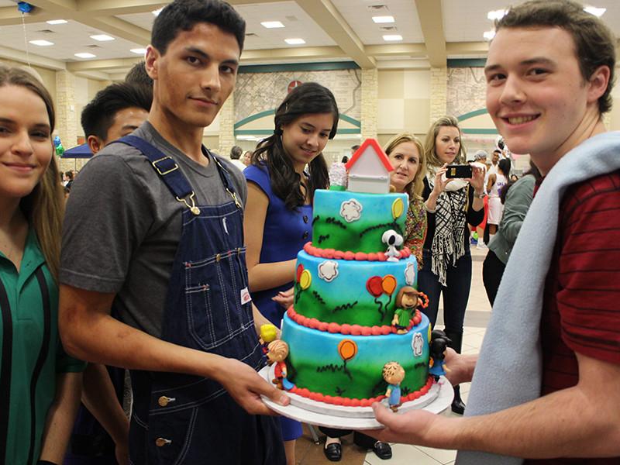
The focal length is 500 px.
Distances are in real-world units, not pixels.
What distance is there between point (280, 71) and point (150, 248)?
16005mm

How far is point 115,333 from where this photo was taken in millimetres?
1280

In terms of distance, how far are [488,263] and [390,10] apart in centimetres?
901

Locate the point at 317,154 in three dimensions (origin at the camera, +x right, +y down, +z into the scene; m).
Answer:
(0.04, -0.40, 2.61)

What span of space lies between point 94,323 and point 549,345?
108 cm

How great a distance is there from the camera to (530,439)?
101 cm

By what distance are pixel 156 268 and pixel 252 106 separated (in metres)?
16.1

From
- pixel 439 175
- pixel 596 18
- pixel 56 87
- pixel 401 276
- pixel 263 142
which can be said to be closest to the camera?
pixel 596 18

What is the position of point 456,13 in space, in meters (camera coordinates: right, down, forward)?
(3.26, -4.88, 11.25)

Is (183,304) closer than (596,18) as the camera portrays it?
No

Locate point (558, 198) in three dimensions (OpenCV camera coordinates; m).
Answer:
(0.50, -0.07, 1.01)

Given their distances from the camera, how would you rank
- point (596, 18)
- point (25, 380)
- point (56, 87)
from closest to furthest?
1. point (596, 18)
2. point (25, 380)
3. point (56, 87)

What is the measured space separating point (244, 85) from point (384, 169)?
15.9 m

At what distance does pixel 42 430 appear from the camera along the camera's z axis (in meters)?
1.42

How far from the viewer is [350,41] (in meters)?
12.8

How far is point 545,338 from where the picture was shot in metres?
1.10

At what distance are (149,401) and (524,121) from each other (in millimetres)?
1211

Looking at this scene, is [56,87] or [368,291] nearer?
[368,291]

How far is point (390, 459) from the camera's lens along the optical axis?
333cm

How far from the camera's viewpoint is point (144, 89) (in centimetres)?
238

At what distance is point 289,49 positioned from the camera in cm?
1495

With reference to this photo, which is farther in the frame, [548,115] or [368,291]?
[368,291]

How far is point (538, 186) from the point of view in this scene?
1.23 meters
